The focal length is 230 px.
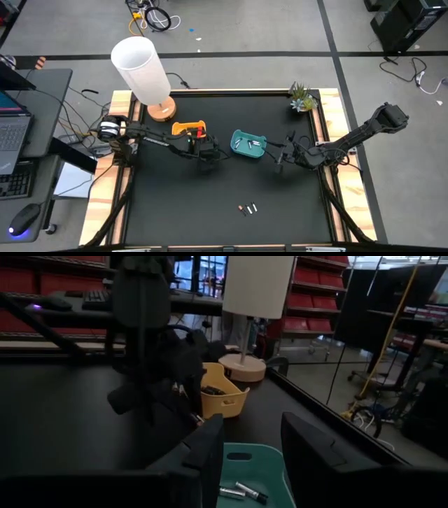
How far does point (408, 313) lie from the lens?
98.85 inches

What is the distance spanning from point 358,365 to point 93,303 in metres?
3.84

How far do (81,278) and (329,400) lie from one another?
281.9 centimetres

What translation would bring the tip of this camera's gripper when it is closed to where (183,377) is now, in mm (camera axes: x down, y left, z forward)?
(-25, 65, 179)

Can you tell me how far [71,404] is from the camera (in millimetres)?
406

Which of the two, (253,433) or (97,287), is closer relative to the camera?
(253,433)

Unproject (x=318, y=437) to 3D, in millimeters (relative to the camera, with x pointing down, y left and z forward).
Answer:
(18, -31, 76)

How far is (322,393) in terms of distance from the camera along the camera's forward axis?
8.691 ft

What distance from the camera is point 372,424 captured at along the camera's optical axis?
204.3 centimetres

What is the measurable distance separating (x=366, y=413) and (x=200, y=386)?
2230mm

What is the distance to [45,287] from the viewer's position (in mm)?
2073

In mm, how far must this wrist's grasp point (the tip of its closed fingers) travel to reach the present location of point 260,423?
343

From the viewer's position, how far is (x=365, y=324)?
122.25 inches

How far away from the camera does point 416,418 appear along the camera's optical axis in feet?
6.54

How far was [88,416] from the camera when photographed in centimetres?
38.3

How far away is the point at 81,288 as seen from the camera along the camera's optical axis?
219.0cm

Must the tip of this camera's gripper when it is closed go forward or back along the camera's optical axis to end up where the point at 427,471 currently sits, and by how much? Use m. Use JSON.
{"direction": "back", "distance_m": 0.073}

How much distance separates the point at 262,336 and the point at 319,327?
1047 mm

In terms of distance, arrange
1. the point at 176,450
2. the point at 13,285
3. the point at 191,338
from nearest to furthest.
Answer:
1. the point at 176,450
2. the point at 191,338
3. the point at 13,285

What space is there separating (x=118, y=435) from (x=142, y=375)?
12.0 centimetres

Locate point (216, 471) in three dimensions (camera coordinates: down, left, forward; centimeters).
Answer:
(3.3, 0.3, 8.3)

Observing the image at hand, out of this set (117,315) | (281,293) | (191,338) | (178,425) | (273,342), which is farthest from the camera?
(273,342)

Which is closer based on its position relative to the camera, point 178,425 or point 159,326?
point 159,326

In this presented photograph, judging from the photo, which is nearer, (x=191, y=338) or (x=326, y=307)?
(x=191, y=338)

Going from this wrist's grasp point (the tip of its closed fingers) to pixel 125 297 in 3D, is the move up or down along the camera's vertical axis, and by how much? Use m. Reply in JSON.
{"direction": "up", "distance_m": 0.104}

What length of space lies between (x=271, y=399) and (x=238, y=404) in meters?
0.14

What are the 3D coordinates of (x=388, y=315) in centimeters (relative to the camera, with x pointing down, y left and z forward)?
(-78.1, -189.5, 263.5)
